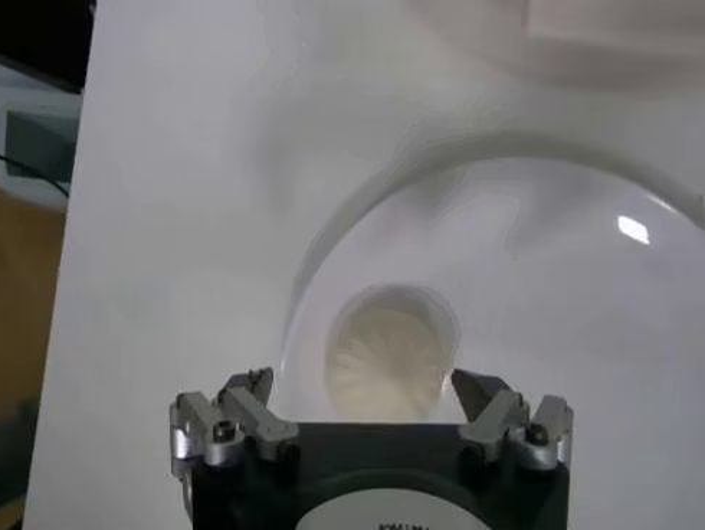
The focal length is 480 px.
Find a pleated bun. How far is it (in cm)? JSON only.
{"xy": [392, 356], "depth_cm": 29.0}
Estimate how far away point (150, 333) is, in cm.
34.5
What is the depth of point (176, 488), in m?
0.34
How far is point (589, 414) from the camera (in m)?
0.32
